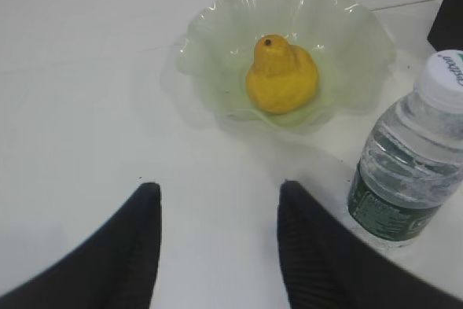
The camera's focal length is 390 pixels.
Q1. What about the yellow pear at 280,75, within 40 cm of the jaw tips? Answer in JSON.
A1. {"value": true}

